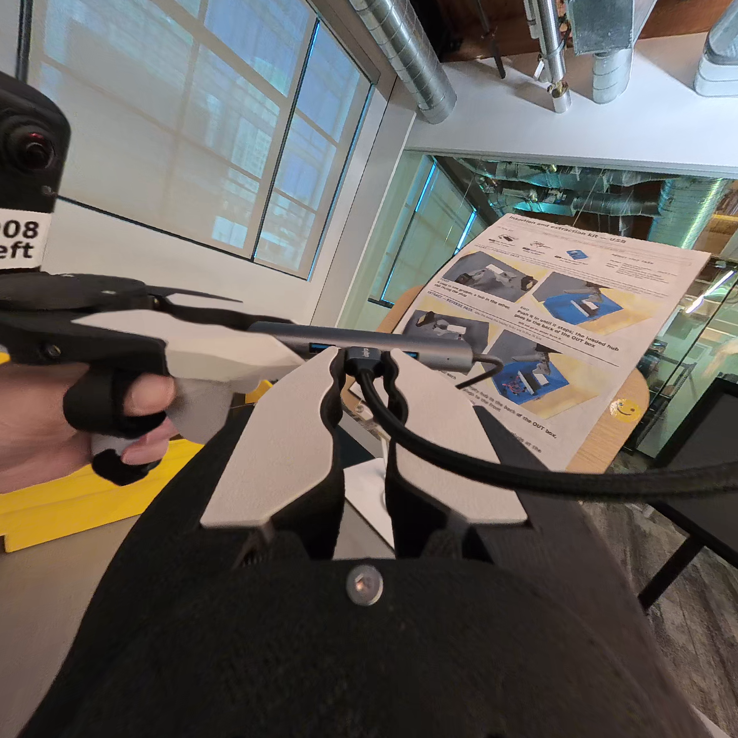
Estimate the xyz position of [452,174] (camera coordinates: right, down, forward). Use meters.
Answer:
(1.203, -2.783, 4.434)

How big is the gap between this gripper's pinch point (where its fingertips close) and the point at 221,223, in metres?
3.156

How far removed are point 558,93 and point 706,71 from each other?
0.774 m

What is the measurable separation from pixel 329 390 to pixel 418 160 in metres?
4.006

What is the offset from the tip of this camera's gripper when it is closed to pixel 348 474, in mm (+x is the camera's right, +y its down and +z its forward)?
(-34, 186, 378)

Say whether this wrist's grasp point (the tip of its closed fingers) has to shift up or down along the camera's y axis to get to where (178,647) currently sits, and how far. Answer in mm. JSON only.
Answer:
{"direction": "down", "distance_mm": 46}

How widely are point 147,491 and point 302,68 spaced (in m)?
3.546

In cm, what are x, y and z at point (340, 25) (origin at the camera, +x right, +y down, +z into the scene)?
(-24.1, -288.8, 260.3)

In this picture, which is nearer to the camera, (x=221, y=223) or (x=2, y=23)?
(x=2, y=23)

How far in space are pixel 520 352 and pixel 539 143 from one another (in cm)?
295.4

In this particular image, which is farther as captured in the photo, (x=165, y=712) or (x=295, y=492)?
(x=295, y=492)

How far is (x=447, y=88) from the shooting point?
9.070 feet

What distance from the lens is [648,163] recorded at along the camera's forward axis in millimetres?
2064

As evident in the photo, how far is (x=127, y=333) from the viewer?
0.389 feet

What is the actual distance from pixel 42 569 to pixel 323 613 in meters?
0.358

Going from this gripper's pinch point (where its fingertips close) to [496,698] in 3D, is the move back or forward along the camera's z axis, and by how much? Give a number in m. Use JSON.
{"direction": "back", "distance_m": 0.106}

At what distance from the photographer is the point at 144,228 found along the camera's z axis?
230.7 centimetres

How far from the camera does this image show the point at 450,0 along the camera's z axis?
2678mm

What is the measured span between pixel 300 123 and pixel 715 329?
5.732 metres

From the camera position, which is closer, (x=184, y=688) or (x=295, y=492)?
(x=184, y=688)

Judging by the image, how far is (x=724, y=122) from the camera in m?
1.849

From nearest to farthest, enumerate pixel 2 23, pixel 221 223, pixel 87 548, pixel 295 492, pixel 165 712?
pixel 165 712 → pixel 295 492 → pixel 87 548 → pixel 2 23 → pixel 221 223

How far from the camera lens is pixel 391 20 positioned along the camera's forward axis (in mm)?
2183

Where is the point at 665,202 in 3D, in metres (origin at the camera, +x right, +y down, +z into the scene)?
(2.936, -1.647, 3.061)

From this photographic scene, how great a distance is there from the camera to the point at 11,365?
140 mm

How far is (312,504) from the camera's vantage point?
68 millimetres

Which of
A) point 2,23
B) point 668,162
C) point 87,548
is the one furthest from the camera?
point 668,162
